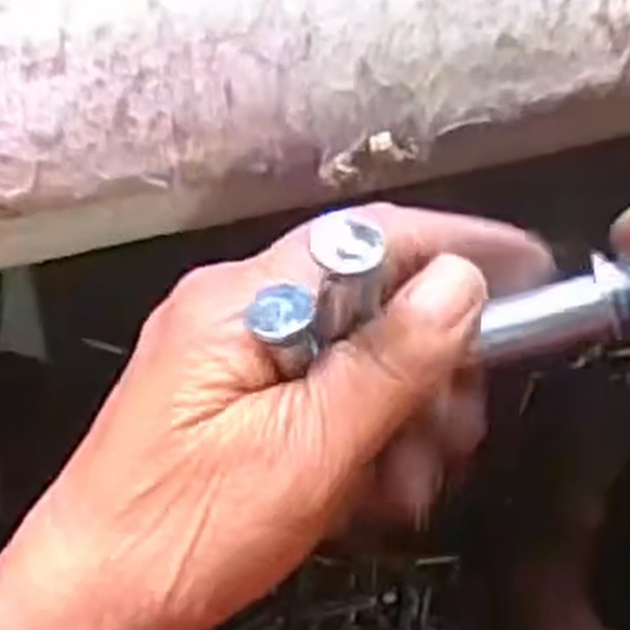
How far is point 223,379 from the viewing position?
0.637ft

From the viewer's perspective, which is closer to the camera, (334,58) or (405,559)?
(334,58)

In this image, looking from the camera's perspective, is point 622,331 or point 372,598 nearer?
point 622,331

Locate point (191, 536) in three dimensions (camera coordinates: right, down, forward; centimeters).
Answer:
(-2.3, 4.2, 18.9)

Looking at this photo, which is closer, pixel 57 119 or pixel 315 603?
pixel 57 119

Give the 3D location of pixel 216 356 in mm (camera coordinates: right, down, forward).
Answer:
(-19, 8, 196)

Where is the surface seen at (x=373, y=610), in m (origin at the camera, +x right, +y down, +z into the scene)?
(0.037, 0.188, 0.643)

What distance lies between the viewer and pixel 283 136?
9.83 inches

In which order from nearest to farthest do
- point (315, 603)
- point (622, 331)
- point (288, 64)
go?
point (622, 331) < point (288, 64) < point (315, 603)

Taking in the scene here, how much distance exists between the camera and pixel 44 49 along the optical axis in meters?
0.24

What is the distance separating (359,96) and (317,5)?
0.02 meters

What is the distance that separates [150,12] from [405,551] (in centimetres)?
46.9

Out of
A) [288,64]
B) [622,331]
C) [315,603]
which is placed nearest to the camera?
[622,331]

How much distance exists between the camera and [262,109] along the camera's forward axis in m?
0.25

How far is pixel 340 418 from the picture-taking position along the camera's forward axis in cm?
19.4

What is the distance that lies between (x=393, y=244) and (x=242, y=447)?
0.06 meters

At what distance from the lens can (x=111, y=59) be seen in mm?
242

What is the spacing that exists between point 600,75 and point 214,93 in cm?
9.3

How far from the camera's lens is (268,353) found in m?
0.20

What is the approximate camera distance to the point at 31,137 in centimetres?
24.0

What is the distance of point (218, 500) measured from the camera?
0.19 metres

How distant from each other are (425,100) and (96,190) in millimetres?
81
